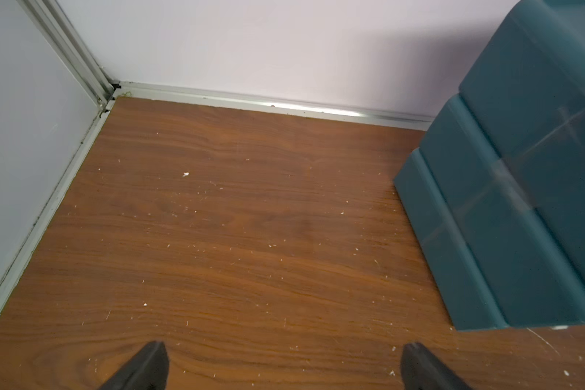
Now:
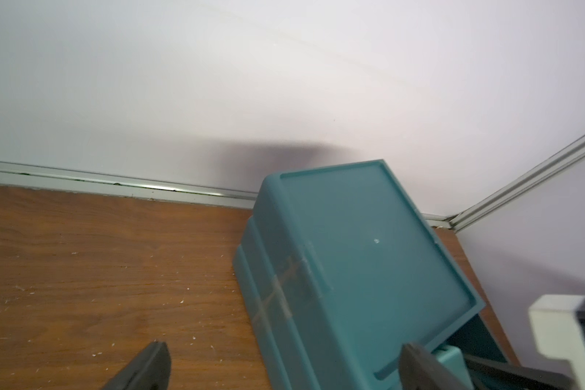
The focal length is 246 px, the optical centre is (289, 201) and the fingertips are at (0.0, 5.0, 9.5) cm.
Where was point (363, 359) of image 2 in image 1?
out of view
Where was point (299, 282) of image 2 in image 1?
out of view
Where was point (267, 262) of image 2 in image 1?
[482, 145]
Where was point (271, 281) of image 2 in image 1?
[489, 168]
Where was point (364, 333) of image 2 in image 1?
out of view
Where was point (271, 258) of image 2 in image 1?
[490, 138]
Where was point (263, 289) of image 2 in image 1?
[462, 189]
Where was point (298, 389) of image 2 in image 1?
[516, 311]
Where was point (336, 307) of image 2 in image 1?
out of view
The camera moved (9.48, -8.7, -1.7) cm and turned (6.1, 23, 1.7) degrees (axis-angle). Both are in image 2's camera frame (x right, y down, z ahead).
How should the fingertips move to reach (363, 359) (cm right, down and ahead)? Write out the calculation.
Same point in image 1: out of view, so can't triangulate
Depth by eye ≈ 18.8 cm
Right of the camera ≈ 5.7 cm
Down from the camera ≈ 11.3 cm
Offset = (right, down, depth) − fingertips = (5.7, 11.3, 18.8) − (0.0, 5.0, 9.5) = (5.7, 6.3, 9.3) cm
Would closing now pinch that exact spot? no
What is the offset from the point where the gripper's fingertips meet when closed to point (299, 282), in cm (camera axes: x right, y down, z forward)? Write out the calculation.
Same point in image 1: out of view, so can't triangulate
Depth by eye ≈ 23.1 cm
Right of the camera ≈ 1.0 cm
Down from the camera ≈ 7.1 cm
Offset = (right, down, depth) − fingertips = (1.0, 7.1, 23.1) − (0.0, 5.0, 9.5) = (1.0, 2.1, 13.6) cm
Would closing now pinch that exact spot? no
